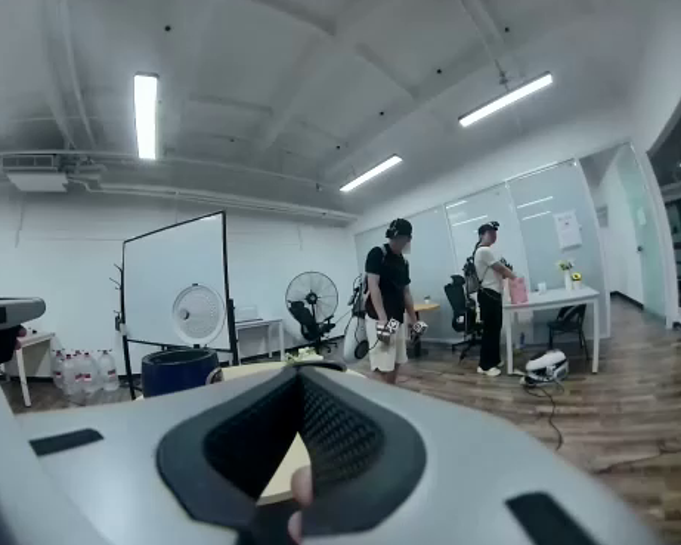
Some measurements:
Which would the camera see as farther away: pixel [328, 73] or pixel [251, 219]? Tell me briefly.
Farther: pixel [251, 219]
Pixel [275, 299] or pixel [117, 393]: which one is farther away from the camera? Answer in a sentence.
That would be pixel [275, 299].
From the camera, how far is pixel [489, 367]? Answer in a sentence.
It's about 2.25 m away.
What's the depth of pixel [502, 269] in this frame? Answer in a sentence.
I'd estimate 2.21 m.
